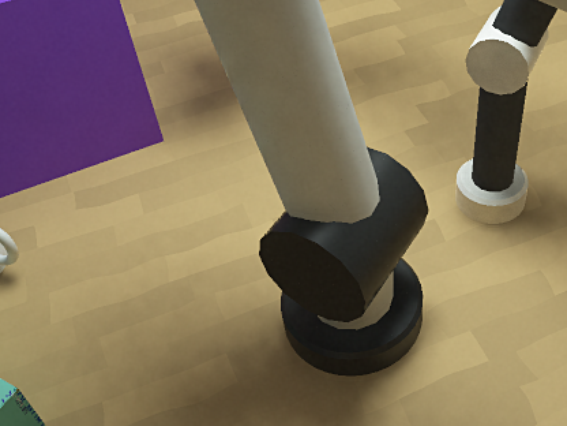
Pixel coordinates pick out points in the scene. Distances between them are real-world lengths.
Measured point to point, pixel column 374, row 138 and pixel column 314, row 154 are 36 cm apart.
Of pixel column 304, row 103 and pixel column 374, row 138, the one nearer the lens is pixel column 304, row 103.
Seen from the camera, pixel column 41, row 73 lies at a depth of 77 cm.
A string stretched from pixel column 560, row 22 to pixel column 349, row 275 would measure 63 cm.
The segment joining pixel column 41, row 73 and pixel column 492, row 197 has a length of 48 cm.
